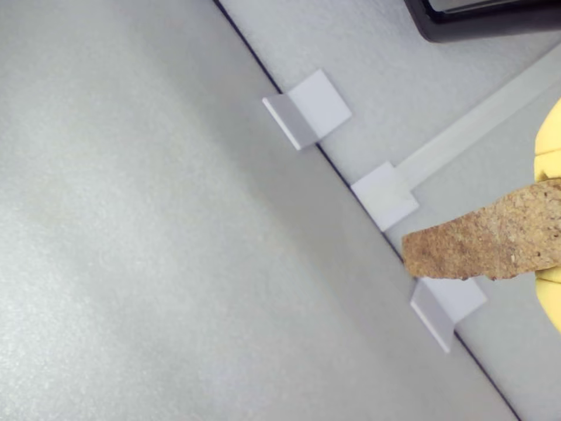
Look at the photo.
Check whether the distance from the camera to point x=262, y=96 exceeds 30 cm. Yes
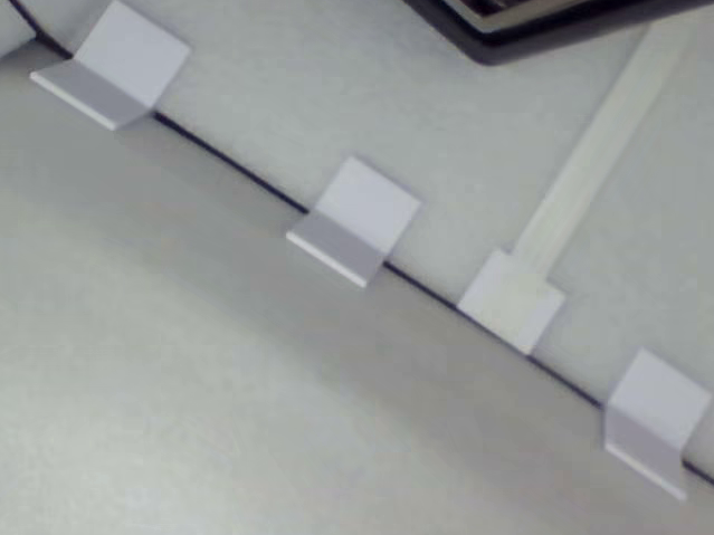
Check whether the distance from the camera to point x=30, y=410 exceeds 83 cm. No
